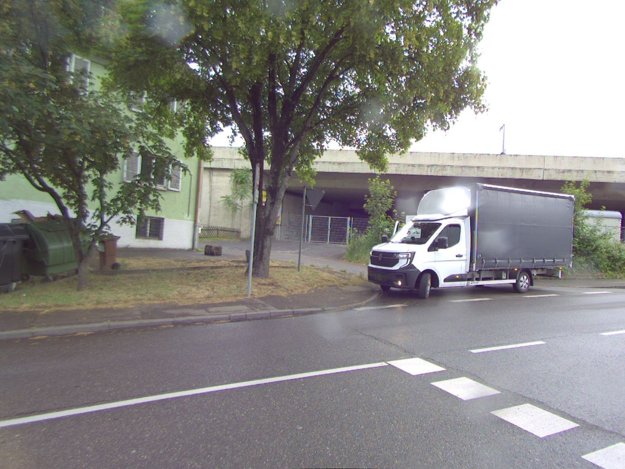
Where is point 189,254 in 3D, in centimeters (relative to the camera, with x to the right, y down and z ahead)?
(-467, 73, 1502)

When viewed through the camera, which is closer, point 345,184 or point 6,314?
point 6,314

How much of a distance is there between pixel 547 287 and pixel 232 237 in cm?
2132

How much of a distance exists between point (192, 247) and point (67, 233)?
31.1ft

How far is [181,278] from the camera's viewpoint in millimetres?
10658

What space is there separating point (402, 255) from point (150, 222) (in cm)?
1371

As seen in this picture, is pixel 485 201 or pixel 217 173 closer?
pixel 485 201

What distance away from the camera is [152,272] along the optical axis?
35.9ft

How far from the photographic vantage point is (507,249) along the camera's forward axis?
38.2 ft

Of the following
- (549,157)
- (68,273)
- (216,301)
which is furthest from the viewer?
(549,157)

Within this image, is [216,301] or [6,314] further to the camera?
[216,301]

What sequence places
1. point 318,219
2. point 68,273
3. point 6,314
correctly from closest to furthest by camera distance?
point 6,314
point 68,273
point 318,219

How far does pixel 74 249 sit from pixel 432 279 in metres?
9.05

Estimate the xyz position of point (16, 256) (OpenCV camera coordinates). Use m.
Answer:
(-6.31, 0.45, 8.70)

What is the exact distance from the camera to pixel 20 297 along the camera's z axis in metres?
7.93

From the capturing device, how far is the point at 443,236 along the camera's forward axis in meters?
10.5

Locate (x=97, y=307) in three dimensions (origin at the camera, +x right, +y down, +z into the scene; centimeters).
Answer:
(-413, 136, 771)

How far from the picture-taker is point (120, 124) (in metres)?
7.04

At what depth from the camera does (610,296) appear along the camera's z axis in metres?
10.7

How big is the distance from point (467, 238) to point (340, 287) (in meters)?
4.00

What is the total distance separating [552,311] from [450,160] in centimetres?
2260

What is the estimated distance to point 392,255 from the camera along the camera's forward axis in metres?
10.4

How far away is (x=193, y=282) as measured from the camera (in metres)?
10.2
